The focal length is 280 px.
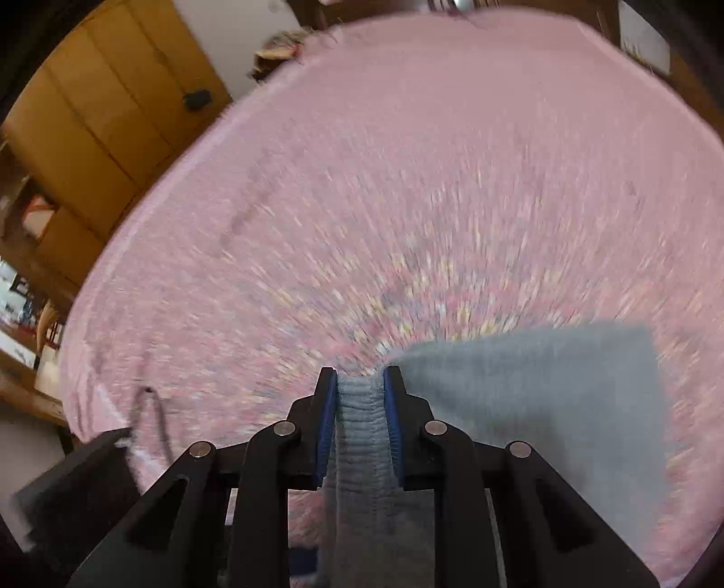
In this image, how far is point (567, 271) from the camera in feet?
0.460

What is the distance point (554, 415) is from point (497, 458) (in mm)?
72

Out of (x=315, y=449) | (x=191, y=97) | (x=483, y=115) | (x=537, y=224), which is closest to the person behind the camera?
(x=315, y=449)

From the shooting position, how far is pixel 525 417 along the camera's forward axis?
112 mm

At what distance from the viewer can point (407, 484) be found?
0.216 ft

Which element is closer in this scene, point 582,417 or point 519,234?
point 582,417

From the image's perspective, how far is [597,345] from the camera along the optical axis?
0.115 m

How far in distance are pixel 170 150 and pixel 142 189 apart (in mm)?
331

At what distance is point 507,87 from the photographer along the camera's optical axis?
28.3 centimetres

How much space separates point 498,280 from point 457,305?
3.1 centimetres

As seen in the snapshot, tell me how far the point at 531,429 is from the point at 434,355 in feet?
0.212

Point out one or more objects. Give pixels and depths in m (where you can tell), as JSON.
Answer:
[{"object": "pants", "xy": [543, 398], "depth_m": 0.113}, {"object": "wooden wardrobe", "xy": [91, 113]}, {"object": "bed", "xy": [452, 158]}]

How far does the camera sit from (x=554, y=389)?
0.374ft

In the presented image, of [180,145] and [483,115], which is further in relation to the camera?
[180,145]

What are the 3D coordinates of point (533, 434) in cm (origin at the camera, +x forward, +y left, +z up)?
(10.7, -8.3, -6.3)

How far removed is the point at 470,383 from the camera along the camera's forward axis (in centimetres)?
12.8

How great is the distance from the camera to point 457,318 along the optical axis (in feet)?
0.489

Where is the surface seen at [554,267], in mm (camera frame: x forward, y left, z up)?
(145, -119, 23)
